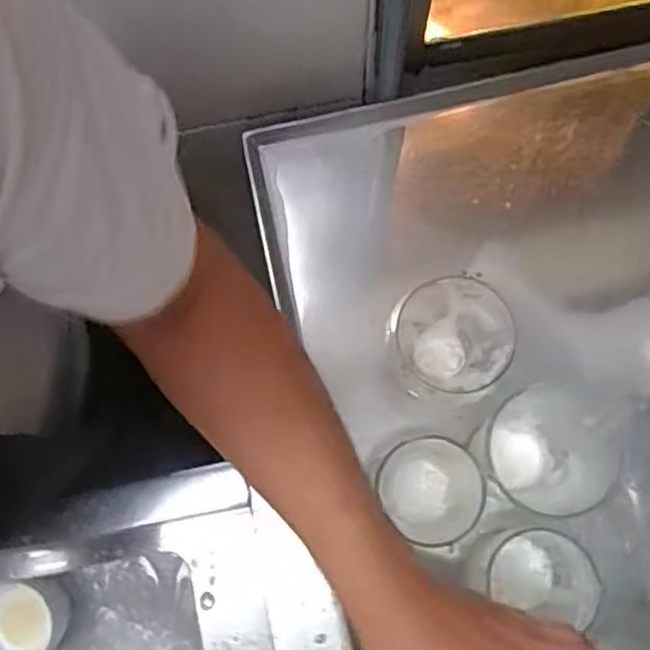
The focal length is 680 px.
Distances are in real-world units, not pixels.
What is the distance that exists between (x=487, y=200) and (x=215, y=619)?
452 millimetres

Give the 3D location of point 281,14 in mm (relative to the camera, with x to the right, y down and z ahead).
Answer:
(-39, -280, 608)

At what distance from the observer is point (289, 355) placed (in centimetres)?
42.1

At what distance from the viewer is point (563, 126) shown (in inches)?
25.64

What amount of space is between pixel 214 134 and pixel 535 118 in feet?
1.064

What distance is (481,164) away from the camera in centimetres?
63.9

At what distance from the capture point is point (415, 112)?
0.645m

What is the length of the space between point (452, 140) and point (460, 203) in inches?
2.41

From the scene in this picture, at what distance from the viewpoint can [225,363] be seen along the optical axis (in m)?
0.407

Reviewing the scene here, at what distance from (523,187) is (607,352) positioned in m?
0.173

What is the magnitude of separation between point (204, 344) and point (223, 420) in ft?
0.153

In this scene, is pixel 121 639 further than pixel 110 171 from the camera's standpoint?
Yes

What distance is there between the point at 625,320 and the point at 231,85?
17.40 inches

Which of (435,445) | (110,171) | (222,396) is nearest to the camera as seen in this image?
(110,171)

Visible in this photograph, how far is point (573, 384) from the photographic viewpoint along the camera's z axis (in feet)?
1.831

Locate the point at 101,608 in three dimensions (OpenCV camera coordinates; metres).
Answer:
(-0.307, 0.389, 0.928)

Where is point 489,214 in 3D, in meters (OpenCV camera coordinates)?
(0.156, -0.104, 0.641)

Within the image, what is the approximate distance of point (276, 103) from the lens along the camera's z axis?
0.698m

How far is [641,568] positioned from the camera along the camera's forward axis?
0.550 metres

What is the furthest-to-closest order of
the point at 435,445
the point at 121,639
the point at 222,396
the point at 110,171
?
the point at 121,639 > the point at 435,445 > the point at 222,396 > the point at 110,171

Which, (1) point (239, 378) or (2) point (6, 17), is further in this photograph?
(1) point (239, 378)

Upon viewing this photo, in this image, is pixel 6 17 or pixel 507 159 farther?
pixel 507 159

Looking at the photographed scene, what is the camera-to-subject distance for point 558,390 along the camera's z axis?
0.549 meters
